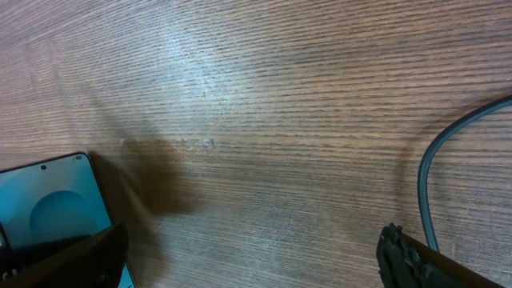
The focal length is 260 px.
The axial distance from the jaws to the phone is 78 millimeters.
The horizontal offset in the image from the tool tip to the phone is 147 millimeters left.
